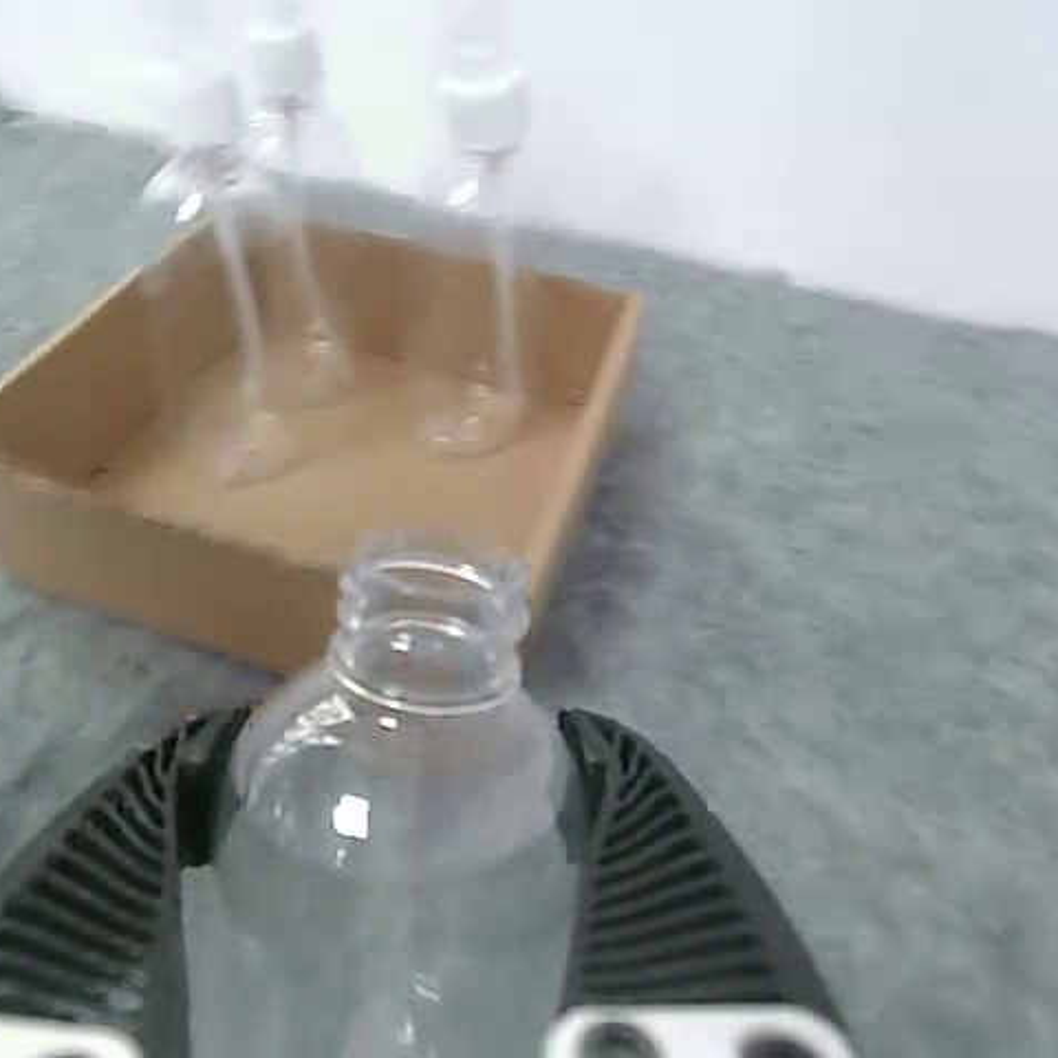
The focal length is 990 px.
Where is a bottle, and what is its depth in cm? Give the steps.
Location: (397, 836)
Edge pixels: (226, 785), (579, 819)
Apparent size = sqrt((579 - 226)^2 + (819 - 785)^2) = 355 px
True size ≈ 4.0 cm
Distance from the camera = focal length * true size / apparent size = 990 * 4.0 / 355 = 11.2 cm
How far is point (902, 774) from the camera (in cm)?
24.2
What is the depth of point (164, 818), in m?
0.10
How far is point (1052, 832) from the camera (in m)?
0.23
